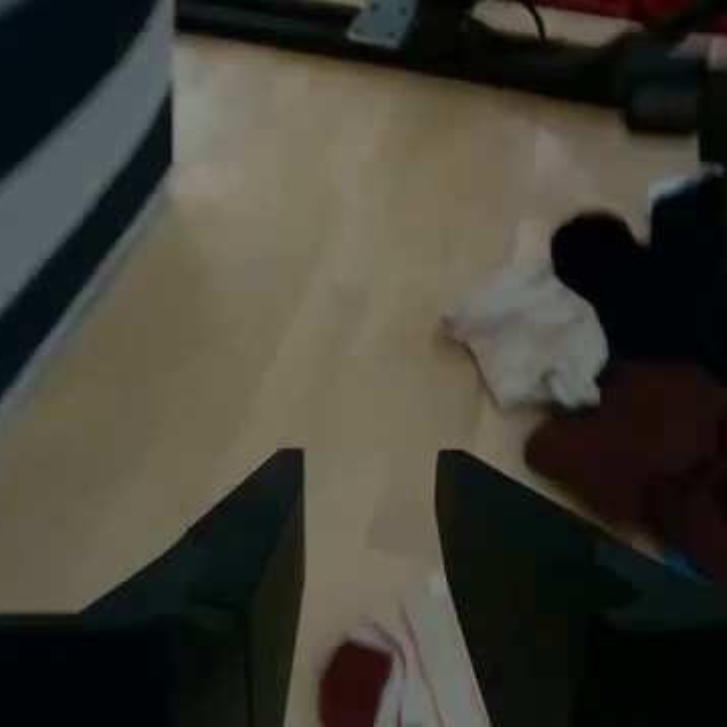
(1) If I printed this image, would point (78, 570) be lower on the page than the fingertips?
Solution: Yes.
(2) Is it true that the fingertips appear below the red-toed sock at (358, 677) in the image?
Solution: No.
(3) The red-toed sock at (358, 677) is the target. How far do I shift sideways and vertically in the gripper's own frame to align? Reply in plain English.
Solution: It's 0.009 metres to the right and 0.169 metres down.
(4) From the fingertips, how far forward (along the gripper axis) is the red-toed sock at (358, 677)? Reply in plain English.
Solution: Approx. 0.126 metres.
